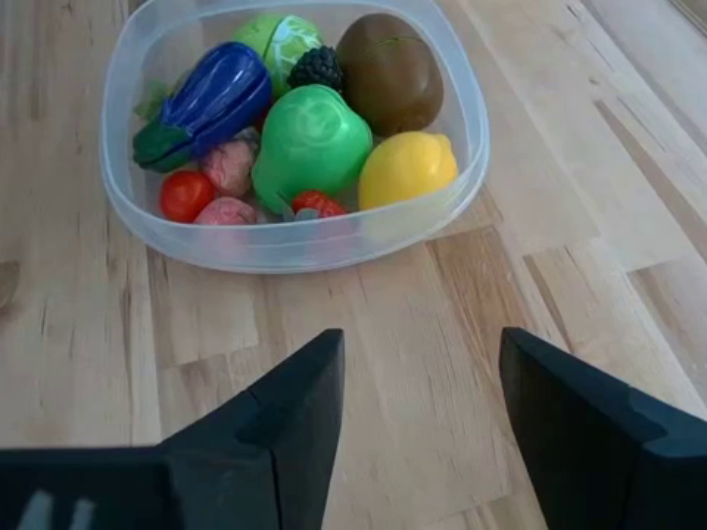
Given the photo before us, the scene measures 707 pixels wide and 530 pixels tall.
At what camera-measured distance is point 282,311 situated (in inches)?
8.63

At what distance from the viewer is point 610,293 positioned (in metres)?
0.22

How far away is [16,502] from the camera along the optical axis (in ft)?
0.12

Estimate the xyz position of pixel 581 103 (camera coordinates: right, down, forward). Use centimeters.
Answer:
(13.9, -9.8, 28.2)

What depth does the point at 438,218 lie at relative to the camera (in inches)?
8.32

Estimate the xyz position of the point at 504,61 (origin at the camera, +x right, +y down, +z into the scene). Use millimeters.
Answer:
(97, -131, 301)

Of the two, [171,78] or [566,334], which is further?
[171,78]

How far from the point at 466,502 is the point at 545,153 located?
187 mm

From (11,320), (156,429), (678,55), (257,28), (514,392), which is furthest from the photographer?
(678,55)

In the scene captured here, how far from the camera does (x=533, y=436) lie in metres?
0.09

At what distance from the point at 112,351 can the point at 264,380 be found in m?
0.16

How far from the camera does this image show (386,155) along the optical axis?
20.9 centimetres

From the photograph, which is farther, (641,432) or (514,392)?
(514,392)

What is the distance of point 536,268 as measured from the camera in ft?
0.75

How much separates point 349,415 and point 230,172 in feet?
0.40

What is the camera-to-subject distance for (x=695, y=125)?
27.4cm

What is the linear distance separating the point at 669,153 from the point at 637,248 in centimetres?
7.4

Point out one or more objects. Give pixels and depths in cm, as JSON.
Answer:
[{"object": "produce", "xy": [311, 145], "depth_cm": 20.7}, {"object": "tupperware", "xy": [295, 242], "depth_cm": 20.4}]
